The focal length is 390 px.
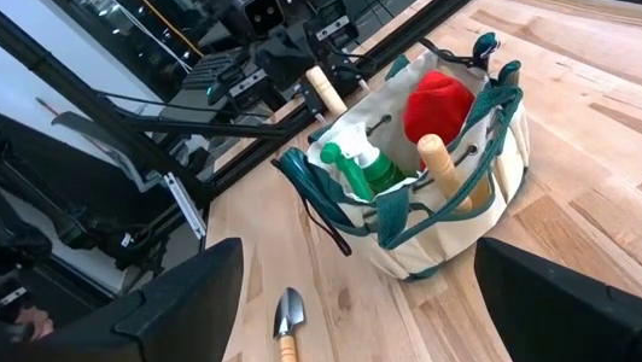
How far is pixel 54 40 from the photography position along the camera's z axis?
10.525 feet

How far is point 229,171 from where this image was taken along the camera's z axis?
0.87 m

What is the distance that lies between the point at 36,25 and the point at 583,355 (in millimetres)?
4050

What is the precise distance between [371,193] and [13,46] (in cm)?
69.1

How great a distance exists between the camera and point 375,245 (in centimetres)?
34.6

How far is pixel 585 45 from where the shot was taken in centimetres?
46.0

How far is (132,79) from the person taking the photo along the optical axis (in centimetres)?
356.7

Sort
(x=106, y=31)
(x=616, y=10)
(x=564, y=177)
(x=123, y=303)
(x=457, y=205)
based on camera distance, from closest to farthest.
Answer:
(x=123, y=303) → (x=457, y=205) → (x=564, y=177) → (x=616, y=10) → (x=106, y=31)

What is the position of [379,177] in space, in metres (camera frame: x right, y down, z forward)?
(0.056, -0.003, 0.369)

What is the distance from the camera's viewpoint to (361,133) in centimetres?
36.9

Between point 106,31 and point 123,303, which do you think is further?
point 106,31

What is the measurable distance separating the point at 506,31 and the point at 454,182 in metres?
0.43

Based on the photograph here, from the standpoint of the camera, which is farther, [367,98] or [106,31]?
[106,31]

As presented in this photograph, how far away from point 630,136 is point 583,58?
145 millimetres

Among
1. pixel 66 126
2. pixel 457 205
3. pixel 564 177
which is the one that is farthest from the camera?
pixel 66 126

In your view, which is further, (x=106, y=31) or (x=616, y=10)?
(x=106, y=31)

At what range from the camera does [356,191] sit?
34.1cm

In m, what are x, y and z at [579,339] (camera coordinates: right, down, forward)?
(0.046, 0.028, 0.068)

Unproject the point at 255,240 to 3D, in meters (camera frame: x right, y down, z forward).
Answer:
(-0.108, 0.098, 0.644)

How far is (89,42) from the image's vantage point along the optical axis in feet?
11.09

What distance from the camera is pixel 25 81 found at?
293.0cm

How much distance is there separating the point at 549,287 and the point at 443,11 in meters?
0.77

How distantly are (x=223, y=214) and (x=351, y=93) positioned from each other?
349 mm
